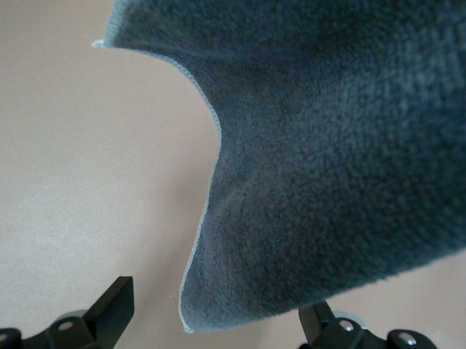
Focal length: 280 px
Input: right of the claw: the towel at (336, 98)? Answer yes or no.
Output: yes
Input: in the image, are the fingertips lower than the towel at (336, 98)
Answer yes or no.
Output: yes
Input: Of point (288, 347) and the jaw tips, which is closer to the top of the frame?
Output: the jaw tips
